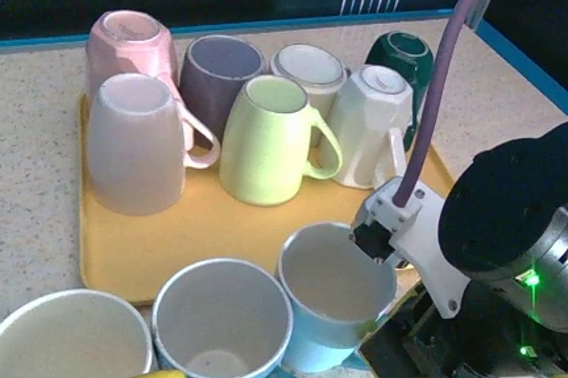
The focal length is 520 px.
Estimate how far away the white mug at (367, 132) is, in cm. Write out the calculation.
True size ≈ 12.6 cm
Edges: (362, 188), (375, 65)
Size in the image = sqrt((375 - 362)^2 + (188 - 65)^2) = 124 px
Distance from the camera = focal length * true size / size in the image = 520 * 12.6 / 124 = 52.8 cm
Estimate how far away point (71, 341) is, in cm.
30.4
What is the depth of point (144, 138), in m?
0.398
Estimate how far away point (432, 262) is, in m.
0.270
